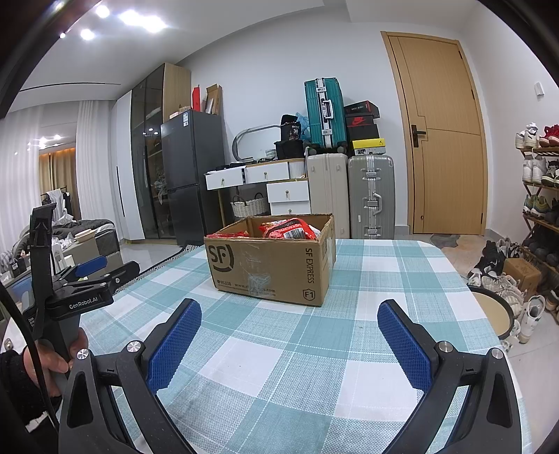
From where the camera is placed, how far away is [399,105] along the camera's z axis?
1.808 meters

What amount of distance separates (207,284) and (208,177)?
2054 millimetres

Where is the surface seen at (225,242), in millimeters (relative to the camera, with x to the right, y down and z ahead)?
(-112, 2, 369)

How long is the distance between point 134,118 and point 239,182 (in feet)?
7.829

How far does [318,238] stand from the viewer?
0.321 m

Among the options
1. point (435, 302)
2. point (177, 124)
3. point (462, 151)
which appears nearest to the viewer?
point (435, 302)

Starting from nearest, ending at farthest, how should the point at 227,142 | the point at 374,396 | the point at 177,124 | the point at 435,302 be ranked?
the point at 374,396, the point at 435,302, the point at 177,124, the point at 227,142

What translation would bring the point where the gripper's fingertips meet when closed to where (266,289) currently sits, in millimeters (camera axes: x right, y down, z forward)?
(-41, 48, 241)

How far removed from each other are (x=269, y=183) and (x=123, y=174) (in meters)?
2.728

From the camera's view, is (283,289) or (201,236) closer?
(283,289)

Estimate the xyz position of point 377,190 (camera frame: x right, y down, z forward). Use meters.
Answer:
(0.757, -0.435, 1.685)

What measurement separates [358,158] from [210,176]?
154.7 cm

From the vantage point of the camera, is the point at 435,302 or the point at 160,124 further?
the point at 160,124

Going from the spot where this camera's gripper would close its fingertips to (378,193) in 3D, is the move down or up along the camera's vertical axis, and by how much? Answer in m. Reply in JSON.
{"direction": "up", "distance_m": 0.448}

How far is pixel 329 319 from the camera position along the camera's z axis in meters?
0.310

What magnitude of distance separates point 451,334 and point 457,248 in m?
1.984

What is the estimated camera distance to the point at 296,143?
1906 millimetres

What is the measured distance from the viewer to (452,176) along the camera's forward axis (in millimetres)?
1813

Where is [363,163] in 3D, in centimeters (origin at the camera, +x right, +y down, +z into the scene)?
(63.8, -66.5, 166.8)

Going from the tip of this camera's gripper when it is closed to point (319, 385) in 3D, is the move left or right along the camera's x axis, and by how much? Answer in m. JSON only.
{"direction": "right", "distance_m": 0.032}

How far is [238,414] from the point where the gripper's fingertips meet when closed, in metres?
0.153

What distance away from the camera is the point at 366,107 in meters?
1.676

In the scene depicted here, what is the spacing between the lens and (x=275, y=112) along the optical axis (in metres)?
2.241

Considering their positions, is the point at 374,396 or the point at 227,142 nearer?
the point at 374,396

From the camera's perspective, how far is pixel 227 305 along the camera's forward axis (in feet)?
1.190

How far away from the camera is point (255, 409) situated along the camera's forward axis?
168 mm

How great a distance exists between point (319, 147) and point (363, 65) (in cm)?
134.3
